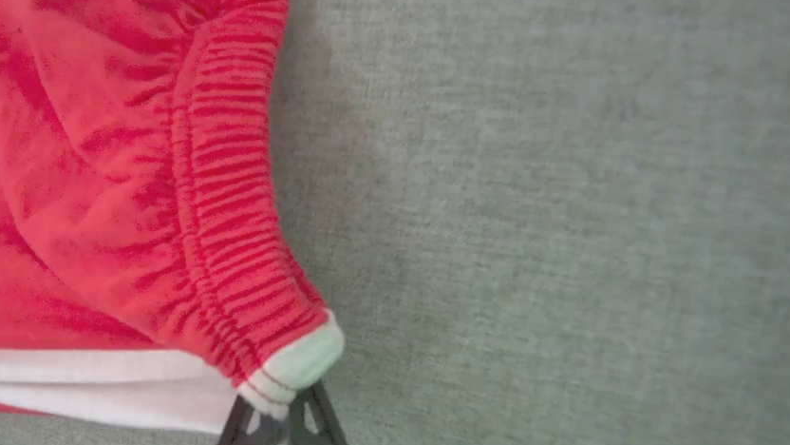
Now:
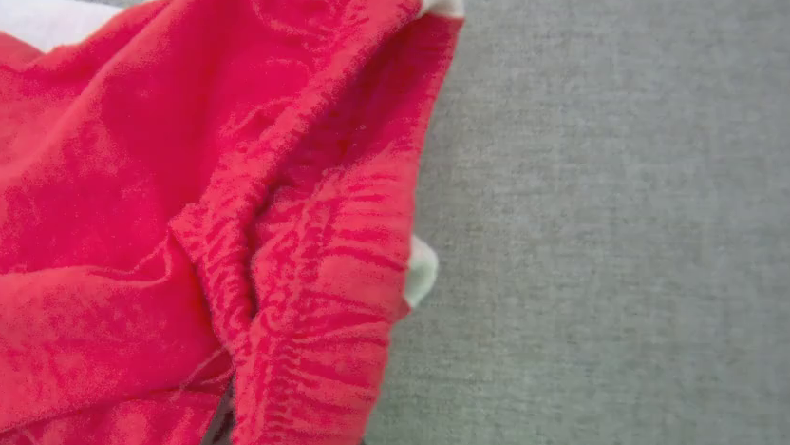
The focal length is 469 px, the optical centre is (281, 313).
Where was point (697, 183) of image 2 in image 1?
out of view
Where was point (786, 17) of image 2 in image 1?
out of view
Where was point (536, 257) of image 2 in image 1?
out of view
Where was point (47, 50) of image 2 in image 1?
out of view
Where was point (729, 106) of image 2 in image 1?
out of view
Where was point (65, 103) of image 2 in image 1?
out of view
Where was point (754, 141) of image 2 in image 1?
out of view
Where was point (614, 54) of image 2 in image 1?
out of view
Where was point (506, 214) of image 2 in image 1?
out of view
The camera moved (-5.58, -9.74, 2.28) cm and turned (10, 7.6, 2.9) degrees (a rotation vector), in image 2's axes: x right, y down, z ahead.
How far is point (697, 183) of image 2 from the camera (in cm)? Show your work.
In image 1: out of view, so can't triangulate
Estimated depth ≈ 11.6 cm
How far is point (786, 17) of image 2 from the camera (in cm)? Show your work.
In image 1: out of view, so can't triangulate
Estimated depth ≈ 12.5 cm
